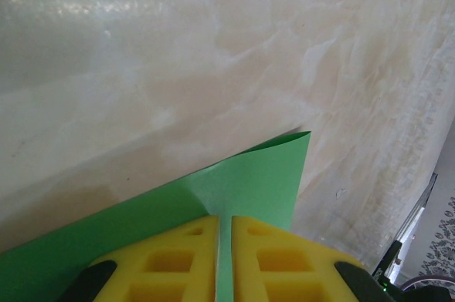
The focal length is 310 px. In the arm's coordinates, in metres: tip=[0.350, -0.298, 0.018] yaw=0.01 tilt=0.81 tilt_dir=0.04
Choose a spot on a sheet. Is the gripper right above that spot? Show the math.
Sheet: at (258, 179)
Going straight down, the gripper lands at: (218, 226)
Gap right in the image ≈ 0.017 m
Gap up in the image ≈ 0.010 m
Image right, in the arm's axes = (cos(yaw), sin(yaw)) = (cos(0.01), sin(0.01)) = (1.000, 0.010)
Image up, in the arm's axes = (-sin(yaw), cos(yaw)) = (-0.010, 1.000)
Move = gap right × image right + gap up × image up = 0.017 × (1.000, 0.010) + 0.010 × (-0.010, 1.000) = (0.017, 0.010) m
Target = tip + move = (0.350, -0.298) + (0.017, 0.010) = (0.367, -0.288) m
Distance to move = √(0.017² + 0.010²) = 0.01972 m
Lined up (within 0.02 m)? 0.01972 < 0.02, so yes
